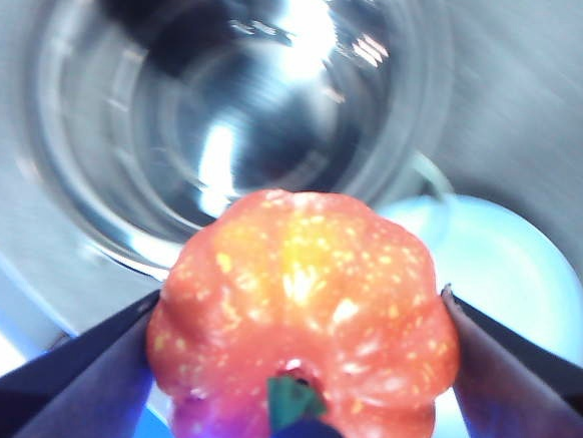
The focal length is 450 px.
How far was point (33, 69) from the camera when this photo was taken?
25.5cm

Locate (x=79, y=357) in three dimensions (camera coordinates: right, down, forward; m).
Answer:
(-0.042, 0.027, 0.090)

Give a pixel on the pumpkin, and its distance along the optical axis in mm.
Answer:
(304, 322), 92 mm

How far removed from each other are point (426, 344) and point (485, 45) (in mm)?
343

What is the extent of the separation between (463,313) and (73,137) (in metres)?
0.245

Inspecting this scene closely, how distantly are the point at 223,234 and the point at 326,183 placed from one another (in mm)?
238

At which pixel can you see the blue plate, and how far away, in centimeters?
(514,267), 35.8 centimeters

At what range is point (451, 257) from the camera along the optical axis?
0.363 meters

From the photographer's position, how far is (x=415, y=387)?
96 mm

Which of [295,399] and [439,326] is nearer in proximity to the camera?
[295,399]

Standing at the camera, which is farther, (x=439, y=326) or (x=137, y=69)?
(x=137, y=69)

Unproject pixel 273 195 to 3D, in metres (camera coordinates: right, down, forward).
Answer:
(-0.005, -0.006, 0.117)

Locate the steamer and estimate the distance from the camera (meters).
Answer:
[244, 106], 0.354 meters

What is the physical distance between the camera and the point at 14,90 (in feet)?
0.815

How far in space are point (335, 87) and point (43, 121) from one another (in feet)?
0.652

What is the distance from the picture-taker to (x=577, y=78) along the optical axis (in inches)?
14.23

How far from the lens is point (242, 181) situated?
35.0cm

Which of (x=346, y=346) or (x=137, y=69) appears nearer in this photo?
(x=346, y=346)

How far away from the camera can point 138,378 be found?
0.350 ft

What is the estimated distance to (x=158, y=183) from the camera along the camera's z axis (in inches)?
12.90
